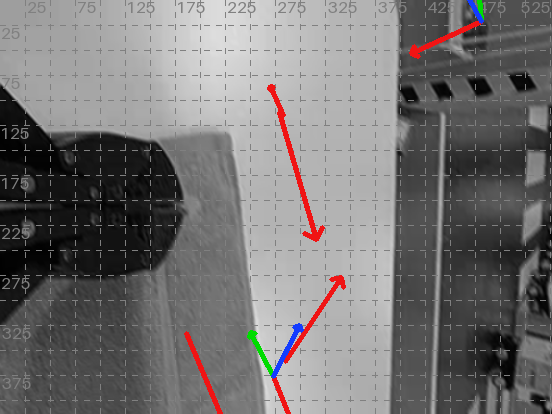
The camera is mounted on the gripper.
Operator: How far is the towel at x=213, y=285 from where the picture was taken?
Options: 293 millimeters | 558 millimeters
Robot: 293 millimeters
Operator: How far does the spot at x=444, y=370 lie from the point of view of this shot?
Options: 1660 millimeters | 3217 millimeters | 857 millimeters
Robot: 3217 millimeters
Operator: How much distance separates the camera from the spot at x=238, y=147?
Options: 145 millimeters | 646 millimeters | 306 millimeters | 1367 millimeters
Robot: 306 millimeters
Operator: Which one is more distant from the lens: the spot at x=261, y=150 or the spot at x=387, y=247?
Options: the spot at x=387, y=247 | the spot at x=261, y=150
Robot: the spot at x=387, y=247
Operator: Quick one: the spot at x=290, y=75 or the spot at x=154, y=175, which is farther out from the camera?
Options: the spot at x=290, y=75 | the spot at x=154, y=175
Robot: the spot at x=290, y=75
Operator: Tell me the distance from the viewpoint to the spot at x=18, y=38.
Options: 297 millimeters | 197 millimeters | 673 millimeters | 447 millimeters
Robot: 197 millimeters
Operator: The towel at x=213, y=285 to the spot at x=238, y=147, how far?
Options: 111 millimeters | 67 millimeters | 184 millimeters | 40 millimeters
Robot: 111 millimeters
